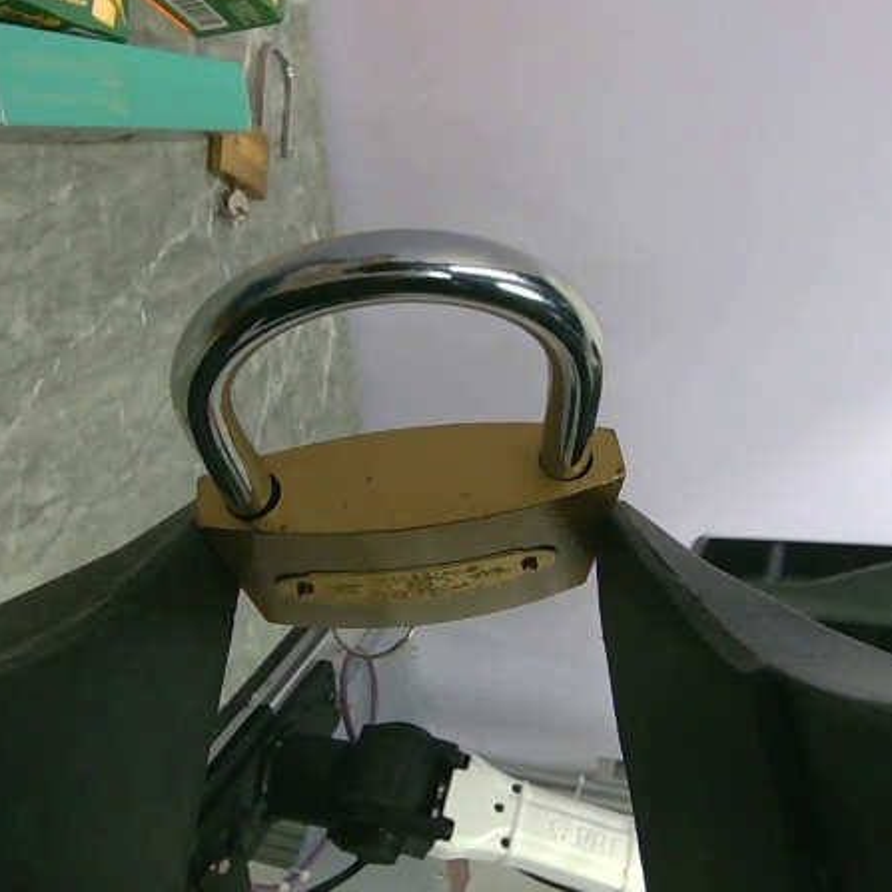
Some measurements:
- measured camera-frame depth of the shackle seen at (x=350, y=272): 8.0 centimetres
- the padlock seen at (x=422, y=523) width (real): 5.3 centimetres
